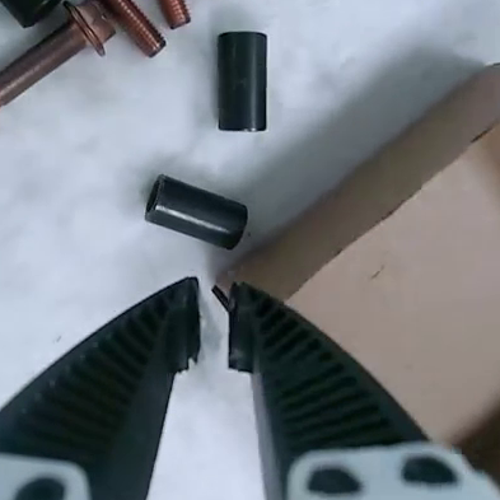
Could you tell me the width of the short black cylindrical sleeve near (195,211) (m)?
0.017
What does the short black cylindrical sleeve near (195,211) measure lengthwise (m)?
0.036
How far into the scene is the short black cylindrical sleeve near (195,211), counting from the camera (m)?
0.201
